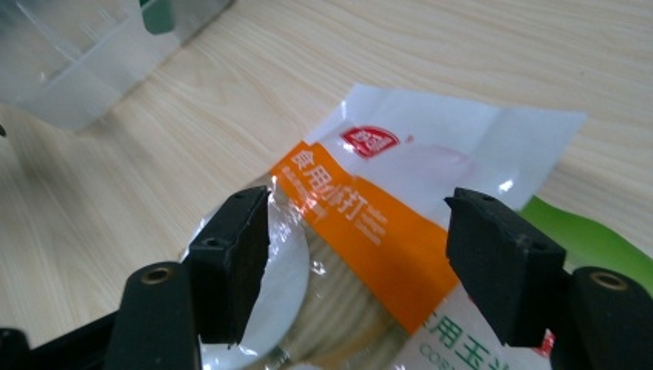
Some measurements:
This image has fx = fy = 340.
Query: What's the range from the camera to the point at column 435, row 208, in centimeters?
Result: From where the picture was taken, the point at column 435, row 208 is about 13.5 centimeters away.
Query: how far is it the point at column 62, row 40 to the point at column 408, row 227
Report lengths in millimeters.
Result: In the real scene, the point at column 62, row 40 and the point at column 408, row 227 are separated by 426 millimeters, point to point.
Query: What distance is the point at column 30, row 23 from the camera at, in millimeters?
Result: The range from the camera to the point at column 30, row 23 is 337 millimeters.
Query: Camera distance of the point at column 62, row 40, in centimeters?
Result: The depth of the point at column 62, row 40 is 35.9 centimeters.
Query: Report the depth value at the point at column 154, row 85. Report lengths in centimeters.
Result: The distance between the lens and the point at column 154, row 85 is 31.7 centimeters.
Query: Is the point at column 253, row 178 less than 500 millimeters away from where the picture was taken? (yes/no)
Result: yes
